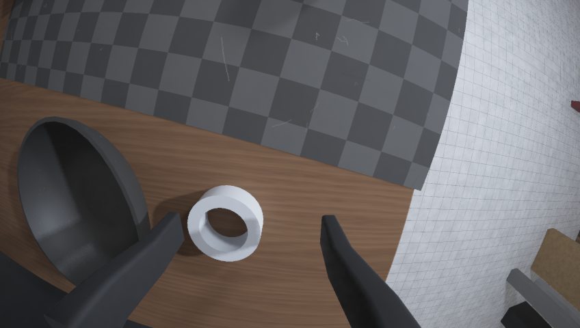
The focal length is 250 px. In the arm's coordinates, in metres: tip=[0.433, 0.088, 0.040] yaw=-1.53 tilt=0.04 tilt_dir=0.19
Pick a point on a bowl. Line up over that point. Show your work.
Bowl: pixel (78, 197)
Spot straight below the gripper: (253, 213)
Error right in the image: about -0.159 m
Error up in the image: about -0.004 m
Image right, in the arm's axes = (cos(yaw), sin(yaw)) = (cos(-1.53), sin(-1.53)) = (0.041, -0.999)
Image up, in the arm's axes = (-sin(yaw), cos(yaw)) = (0.999, 0.041)
Move = error right * image right + error up * image up = -0.159 * (0.041, -0.999) + (-0.004) * (0.999, 0.041) = (-0.011, 0.159) m
Goal = tip + move = (0.433, 0.088) + (-0.011, 0.159) = (0.422, 0.247) m
Length of the move = sqrt((-0.011)^2 + 0.159^2) = 0.159 m
Lined up before the move (within 0.02 m)? 0.159 >= 0.02, so no
